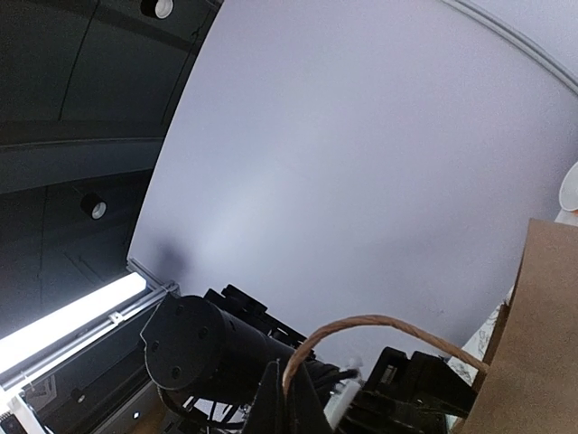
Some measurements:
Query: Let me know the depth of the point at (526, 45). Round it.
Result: Approx. 0.46 m.
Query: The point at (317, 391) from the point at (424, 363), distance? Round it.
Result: Approx. 0.07 m.
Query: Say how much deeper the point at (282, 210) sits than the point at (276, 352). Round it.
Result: Approx. 0.55 m.
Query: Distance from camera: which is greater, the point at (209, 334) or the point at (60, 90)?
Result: The point at (60, 90).
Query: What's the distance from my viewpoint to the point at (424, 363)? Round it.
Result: Approx. 0.15 m.
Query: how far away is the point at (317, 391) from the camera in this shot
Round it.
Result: Approx. 0.17 m.
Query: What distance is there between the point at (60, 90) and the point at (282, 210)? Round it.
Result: Approx. 2.34 m.
